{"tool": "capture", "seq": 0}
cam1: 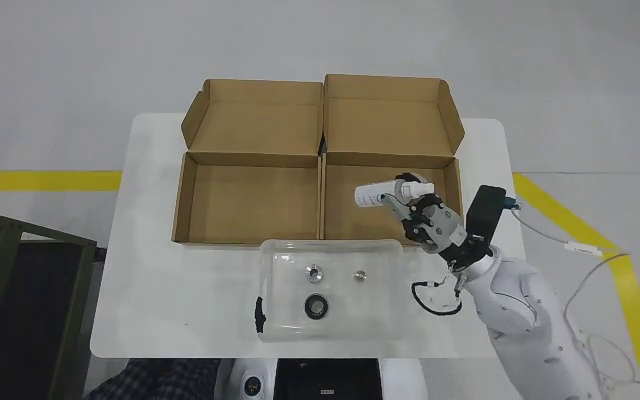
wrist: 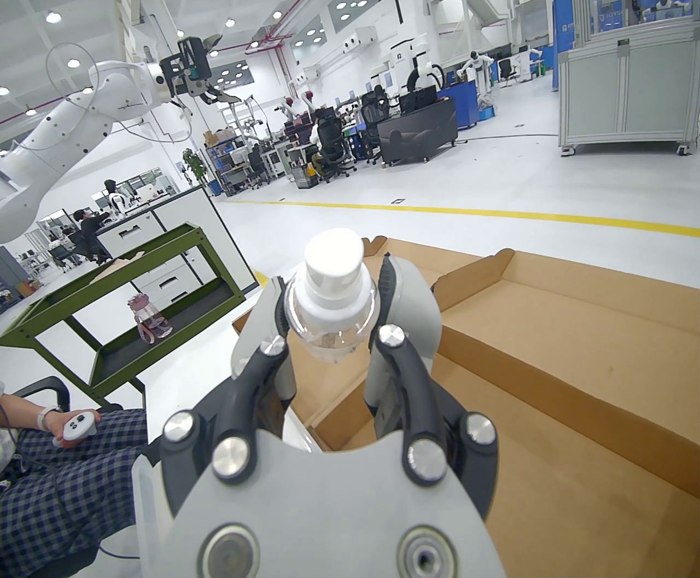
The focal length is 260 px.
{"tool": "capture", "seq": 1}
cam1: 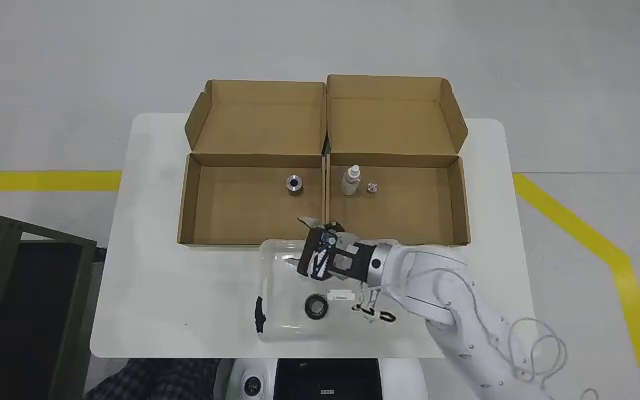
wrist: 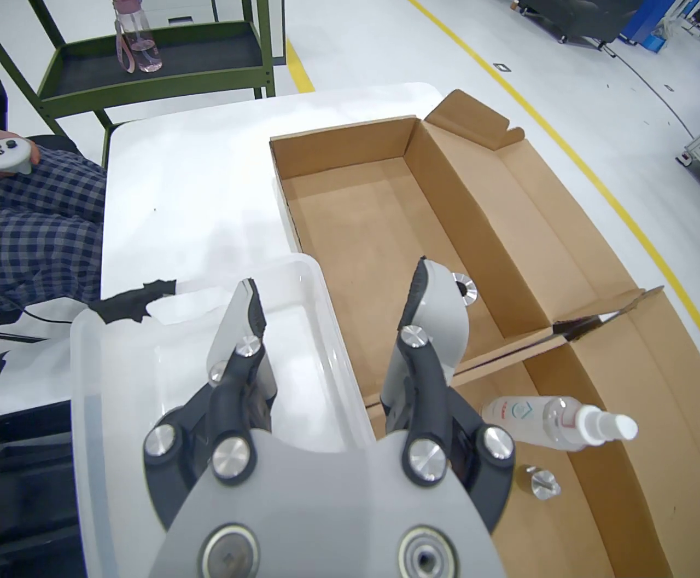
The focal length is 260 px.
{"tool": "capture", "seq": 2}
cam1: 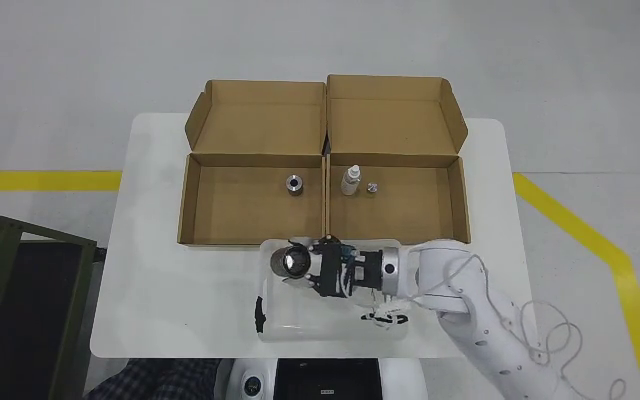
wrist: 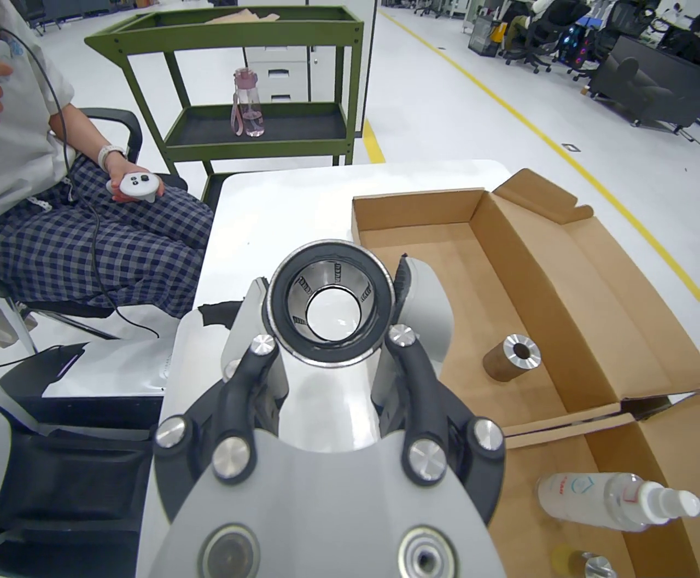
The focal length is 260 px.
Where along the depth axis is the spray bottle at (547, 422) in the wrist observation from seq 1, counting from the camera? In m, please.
0.2 metres
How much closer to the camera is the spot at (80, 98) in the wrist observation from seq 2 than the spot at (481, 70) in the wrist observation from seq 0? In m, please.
2.4 metres
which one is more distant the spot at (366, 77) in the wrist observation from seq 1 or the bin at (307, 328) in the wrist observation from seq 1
the spot at (366, 77) in the wrist observation from seq 1
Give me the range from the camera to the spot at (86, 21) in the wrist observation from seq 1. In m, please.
1.6 metres
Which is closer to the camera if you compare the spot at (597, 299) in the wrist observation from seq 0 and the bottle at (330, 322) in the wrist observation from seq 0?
the bottle at (330, 322) in the wrist observation from seq 0
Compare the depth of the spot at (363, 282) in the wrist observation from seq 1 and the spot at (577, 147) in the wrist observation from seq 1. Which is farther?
the spot at (577, 147) in the wrist observation from seq 1
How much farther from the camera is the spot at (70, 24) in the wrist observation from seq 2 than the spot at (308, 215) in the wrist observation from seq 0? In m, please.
0.5 metres
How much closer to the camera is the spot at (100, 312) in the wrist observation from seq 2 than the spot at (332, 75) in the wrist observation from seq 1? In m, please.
1.0 metres
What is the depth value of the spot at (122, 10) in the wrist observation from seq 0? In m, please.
3.4 metres
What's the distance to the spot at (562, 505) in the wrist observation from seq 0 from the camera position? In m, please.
0.2 metres
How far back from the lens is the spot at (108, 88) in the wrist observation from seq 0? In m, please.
0.4 metres
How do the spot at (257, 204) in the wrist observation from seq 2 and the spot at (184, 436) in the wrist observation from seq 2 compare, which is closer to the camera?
the spot at (184, 436) in the wrist observation from seq 2
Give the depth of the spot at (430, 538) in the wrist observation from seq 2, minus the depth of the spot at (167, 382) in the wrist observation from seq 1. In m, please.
-0.2 metres
